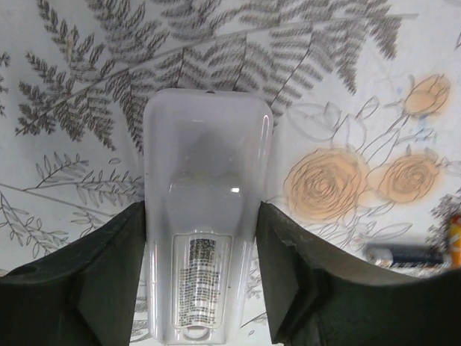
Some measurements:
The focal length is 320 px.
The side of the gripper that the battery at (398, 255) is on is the right.
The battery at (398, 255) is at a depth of 16.5 centimeters.
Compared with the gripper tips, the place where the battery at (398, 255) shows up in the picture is lower.
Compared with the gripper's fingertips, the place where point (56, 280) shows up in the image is lower.
